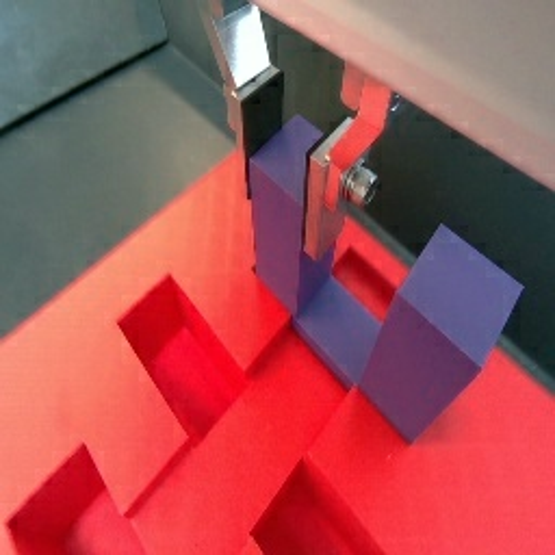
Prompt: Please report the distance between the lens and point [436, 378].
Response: About 11.7 cm

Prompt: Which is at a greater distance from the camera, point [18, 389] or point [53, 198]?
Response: Point [53, 198]

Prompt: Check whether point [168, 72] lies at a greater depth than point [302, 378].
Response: Yep

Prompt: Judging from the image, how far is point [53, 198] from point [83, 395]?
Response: About 18.4 cm

